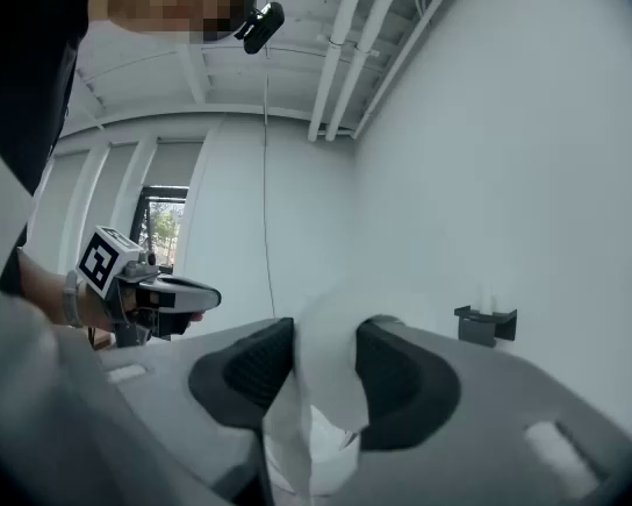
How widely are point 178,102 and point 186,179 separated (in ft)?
3.256

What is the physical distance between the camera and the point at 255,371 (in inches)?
3.02

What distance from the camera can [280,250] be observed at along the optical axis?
1385mm

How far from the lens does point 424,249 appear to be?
30.38 inches

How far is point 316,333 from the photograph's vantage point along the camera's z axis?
103 mm

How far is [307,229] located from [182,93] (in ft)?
6.868

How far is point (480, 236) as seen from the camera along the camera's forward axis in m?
0.489

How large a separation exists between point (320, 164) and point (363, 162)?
1.388 ft

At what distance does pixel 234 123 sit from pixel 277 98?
551mm

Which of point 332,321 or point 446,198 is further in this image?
point 446,198

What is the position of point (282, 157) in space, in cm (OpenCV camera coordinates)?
(-32.6, -91.8, 153.4)

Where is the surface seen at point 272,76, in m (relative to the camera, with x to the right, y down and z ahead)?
(-0.451, -1.749, 1.223)

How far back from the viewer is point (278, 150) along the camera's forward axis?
1.539 m

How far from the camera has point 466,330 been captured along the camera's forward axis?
17.20 inches

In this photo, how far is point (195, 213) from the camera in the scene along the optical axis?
129.1 centimetres

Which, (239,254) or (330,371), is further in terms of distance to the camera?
(239,254)

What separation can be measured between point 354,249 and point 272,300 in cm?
80.1

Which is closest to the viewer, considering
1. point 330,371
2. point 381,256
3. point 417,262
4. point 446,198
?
point 330,371

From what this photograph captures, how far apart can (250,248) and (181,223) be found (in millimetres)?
641

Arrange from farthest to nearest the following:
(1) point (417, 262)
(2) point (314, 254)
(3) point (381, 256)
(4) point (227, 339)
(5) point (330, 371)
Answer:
(2) point (314, 254) → (3) point (381, 256) → (1) point (417, 262) → (5) point (330, 371) → (4) point (227, 339)

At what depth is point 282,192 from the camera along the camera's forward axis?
1.472 m

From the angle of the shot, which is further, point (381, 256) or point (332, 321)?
point (381, 256)

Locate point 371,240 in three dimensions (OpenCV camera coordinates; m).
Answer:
(0.419, -0.093, 1.294)
